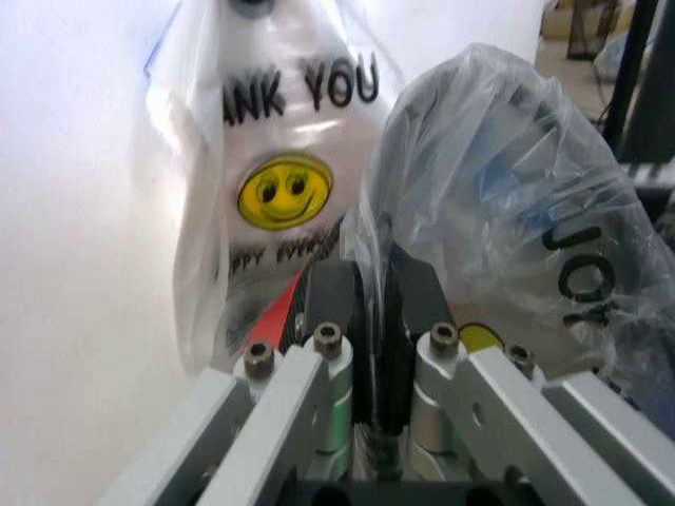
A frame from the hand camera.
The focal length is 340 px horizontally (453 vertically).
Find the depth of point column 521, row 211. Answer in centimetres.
Roughly 18.3 cm.

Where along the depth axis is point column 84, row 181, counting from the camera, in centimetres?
Roughly 32.6 cm.

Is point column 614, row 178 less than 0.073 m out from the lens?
No.

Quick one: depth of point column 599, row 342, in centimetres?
Roughly 20.0 cm.

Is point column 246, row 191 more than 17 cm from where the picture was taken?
Yes.

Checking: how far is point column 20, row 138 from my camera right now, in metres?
Roughly 0.294 m.

